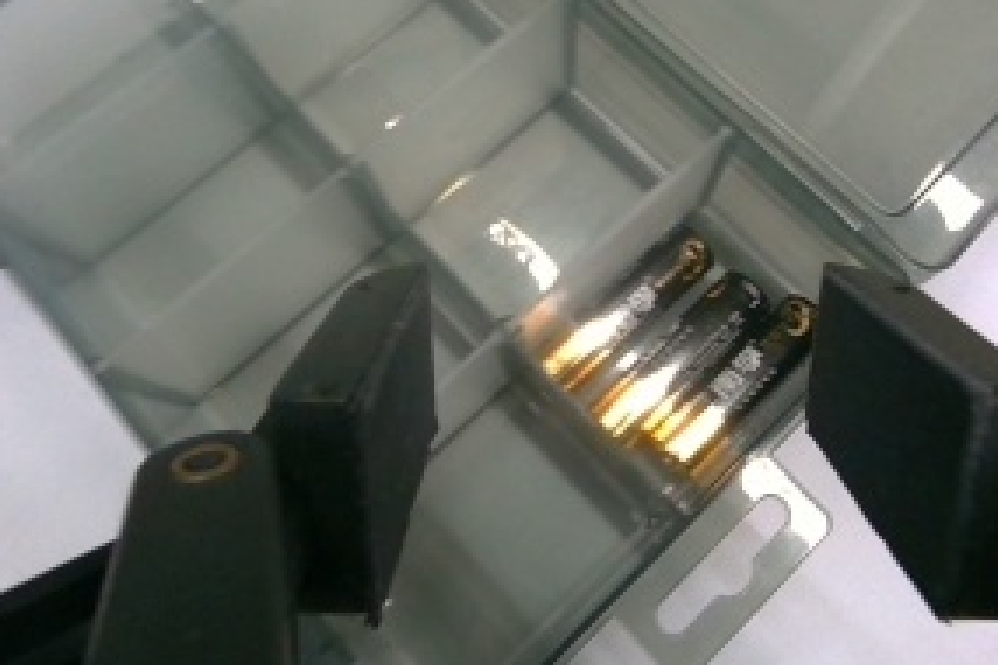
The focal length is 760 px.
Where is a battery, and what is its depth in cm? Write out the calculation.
Position in the image: (684, 355)
Endpoints: (600, 417), (759, 291)
Apparent size = sqrt((759 - 600)^2 + (417 - 291)^2) = 203 px
Physical size: about 4.6 cm
Depth = focal length * physical size / apparent size = 760 * 4.6 / 203 = 17.2 cm
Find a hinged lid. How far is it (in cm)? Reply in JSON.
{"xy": [905, 12], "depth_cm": 21.0}
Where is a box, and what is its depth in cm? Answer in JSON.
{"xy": [299, 78], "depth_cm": 19.9}
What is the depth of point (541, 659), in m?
0.14
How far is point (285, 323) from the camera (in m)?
0.18
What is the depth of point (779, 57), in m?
0.21
